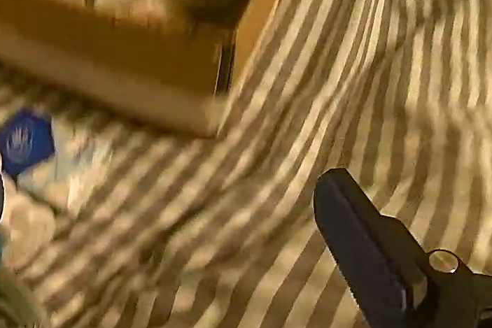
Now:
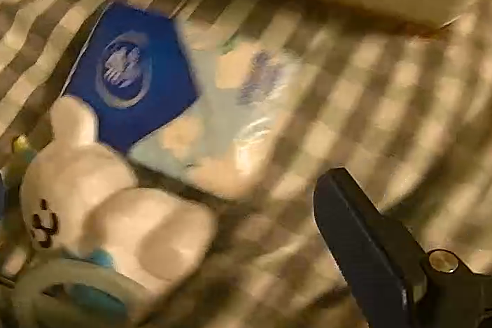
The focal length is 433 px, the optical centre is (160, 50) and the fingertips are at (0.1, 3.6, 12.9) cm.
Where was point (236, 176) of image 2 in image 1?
[67, 198]
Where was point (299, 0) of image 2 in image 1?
[126, 117]
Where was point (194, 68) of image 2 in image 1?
[54, 144]
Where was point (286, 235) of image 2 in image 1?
[96, 237]
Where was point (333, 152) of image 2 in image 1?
[129, 197]
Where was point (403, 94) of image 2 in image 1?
[178, 169]
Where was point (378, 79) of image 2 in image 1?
[164, 161]
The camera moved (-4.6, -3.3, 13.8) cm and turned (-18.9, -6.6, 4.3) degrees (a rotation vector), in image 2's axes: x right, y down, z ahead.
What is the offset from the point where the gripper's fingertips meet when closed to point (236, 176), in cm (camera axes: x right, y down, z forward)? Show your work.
In image 1: (67, 198)
Lens distortion: too large to triangulate
Depth ≈ 12.9 cm
Right of the camera ≈ 2.4 cm
Down from the camera ≈ 3.9 cm
From the fingertips = (right, down, depth) - fingertips = (2.4, 3.9, 12.9) - (0.1, 3.6, 12.9) = (2.3, 0.3, 0.0) cm
Would the fingertips close on that exact spot? maybe
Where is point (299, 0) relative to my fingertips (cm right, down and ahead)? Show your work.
In image 1: (126, 117)
Lens distortion: small
Without the rotation = (126, 117) rotated by (18.9, 6.6, -4.3) degrees = (176, -27)
Disparity in x = 176 - 299 = -123 px
Pixels from centre = 176 - 160 = 16 px
Depth = (focal length × move right - pixels from centre × move ahead) / disparity = (433 × (-4.6) - 16 × 13.8) / (-123) = (-1991.8 - 220.8) / (-123) = -2212.6 / (-123) = 18.0 cm
Right of the camera ≈ 6.1 cm
Down from the camera ≈ -2.2 cm
From the fingertips = (right, down, depth) - fingertips = (6.1, -2.2, 18.0) - (0.1, 3.6, 12.9) = (6.0, -5.8, 5.1) cm
Would the fingertips close on that exact spot? no
